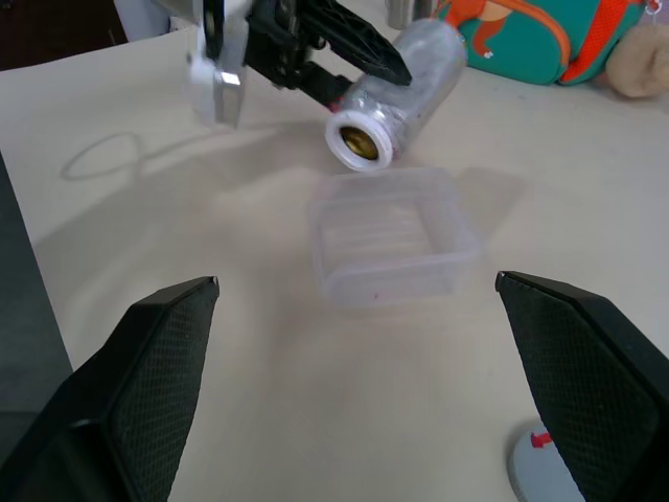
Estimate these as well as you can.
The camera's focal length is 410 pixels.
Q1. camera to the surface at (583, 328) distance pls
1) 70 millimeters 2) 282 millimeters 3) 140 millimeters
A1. 1

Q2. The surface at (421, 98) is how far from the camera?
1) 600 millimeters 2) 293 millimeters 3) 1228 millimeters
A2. 2

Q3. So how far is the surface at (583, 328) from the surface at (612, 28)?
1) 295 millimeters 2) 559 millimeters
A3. 2

